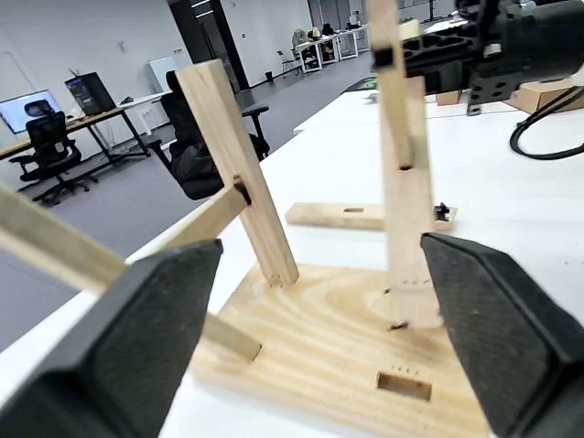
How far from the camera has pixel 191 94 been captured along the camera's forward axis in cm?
21.8

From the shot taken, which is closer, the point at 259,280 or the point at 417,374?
the point at 417,374

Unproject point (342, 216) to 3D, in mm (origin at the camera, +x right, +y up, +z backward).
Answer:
(72, 4, -387)

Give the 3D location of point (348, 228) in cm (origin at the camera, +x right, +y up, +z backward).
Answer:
(8.1, -1.3, -39.4)

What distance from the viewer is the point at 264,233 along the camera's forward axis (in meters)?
0.271

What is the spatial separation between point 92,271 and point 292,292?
0.186 meters

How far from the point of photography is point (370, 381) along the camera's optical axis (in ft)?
0.642

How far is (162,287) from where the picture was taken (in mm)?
66

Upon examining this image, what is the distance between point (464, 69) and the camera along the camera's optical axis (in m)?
0.195

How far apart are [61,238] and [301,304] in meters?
0.197

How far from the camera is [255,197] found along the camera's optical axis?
25.3 centimetres

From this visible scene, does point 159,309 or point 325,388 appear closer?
point 159,309

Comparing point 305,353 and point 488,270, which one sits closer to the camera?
point 488,270

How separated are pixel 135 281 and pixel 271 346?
0.204 meters

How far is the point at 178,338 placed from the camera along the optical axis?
0.072 meters

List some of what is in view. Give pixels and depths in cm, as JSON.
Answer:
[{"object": "board", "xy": [320, 346], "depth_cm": 22.9}]

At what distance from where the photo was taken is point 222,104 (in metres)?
0.216

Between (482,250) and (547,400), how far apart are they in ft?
0.110
